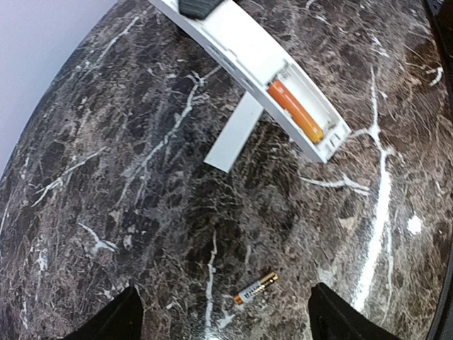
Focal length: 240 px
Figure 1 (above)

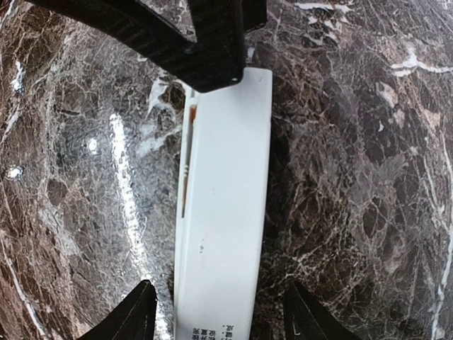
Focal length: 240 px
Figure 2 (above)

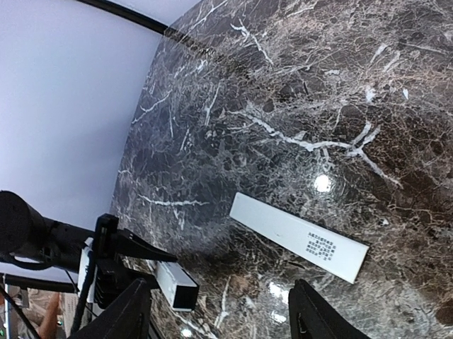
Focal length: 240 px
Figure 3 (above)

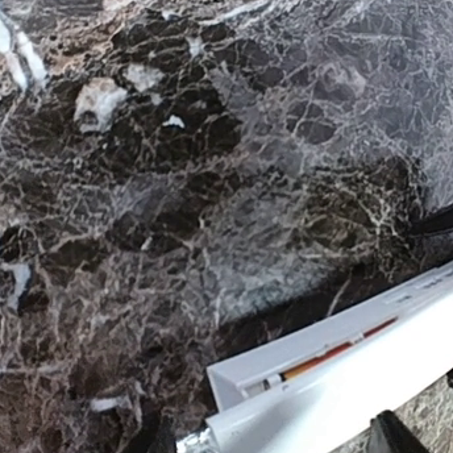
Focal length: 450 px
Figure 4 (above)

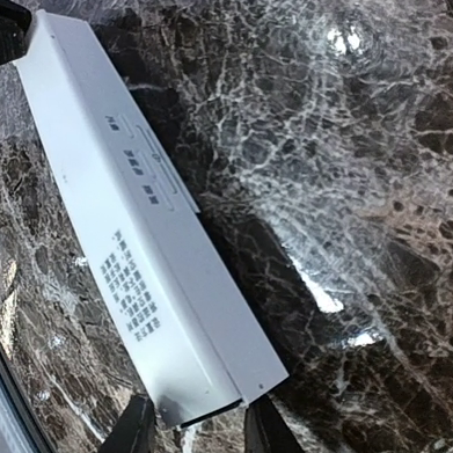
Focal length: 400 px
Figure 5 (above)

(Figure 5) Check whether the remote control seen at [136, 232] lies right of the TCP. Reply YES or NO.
NO.

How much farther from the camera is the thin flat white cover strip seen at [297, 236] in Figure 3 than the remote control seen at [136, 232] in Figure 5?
93 millimetres.

